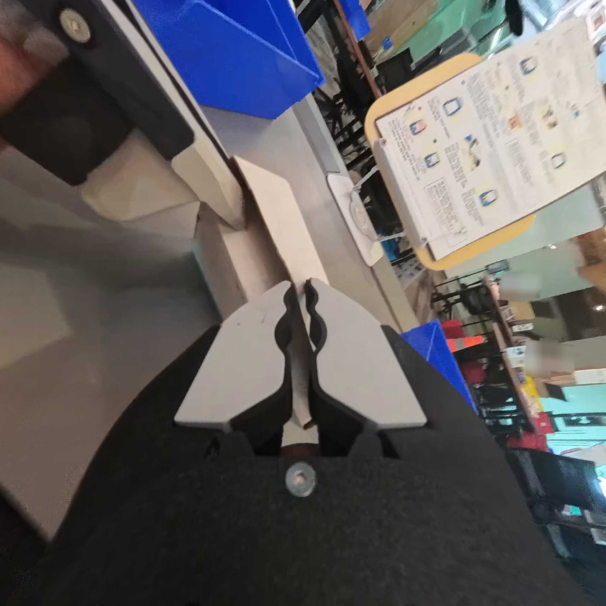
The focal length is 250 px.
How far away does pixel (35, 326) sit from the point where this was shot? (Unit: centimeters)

Roughly 14.2 centimeters

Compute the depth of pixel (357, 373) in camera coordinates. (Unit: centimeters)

Roughly 7.6 centimeters

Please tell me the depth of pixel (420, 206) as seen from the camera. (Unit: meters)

Roughly 0.484 meters

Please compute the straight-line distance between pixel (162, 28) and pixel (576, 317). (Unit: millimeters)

Roughly 7295 millimeters

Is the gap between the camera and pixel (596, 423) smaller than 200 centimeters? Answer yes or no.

No

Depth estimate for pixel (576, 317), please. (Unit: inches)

Roughly 196.6 inches

